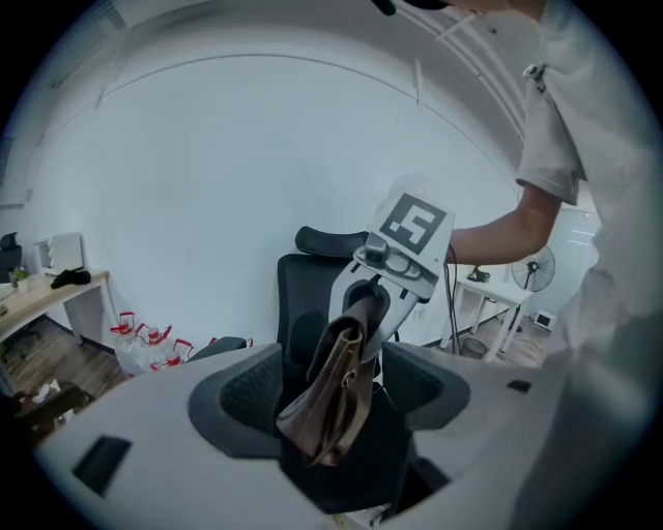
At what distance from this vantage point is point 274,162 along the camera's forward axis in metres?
0.670

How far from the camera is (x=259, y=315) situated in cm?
80.0

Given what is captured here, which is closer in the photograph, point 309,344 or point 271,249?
point 309,344

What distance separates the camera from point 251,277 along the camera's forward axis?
2.473 ft

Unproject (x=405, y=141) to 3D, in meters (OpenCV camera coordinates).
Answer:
(0.484, -0.833, 0.834)

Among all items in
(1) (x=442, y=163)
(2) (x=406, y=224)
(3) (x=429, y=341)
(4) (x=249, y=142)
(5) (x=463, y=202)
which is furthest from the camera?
(3) (x=429, y=341)

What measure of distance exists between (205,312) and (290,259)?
1.901 feet

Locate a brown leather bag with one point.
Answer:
(332,388)

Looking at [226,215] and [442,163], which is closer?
[226,215]

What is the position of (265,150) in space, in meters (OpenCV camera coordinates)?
(-0.340, -0.574, 0.644)

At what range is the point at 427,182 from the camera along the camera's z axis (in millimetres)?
683

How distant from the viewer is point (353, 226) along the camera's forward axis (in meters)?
0.861

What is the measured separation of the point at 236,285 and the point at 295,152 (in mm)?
752

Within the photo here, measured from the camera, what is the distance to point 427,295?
14.8cm

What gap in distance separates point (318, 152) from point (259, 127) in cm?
34.1

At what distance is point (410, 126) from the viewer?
0.819 meters

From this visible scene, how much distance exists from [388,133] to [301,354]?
1338 mm

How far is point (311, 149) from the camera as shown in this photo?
2.314ft
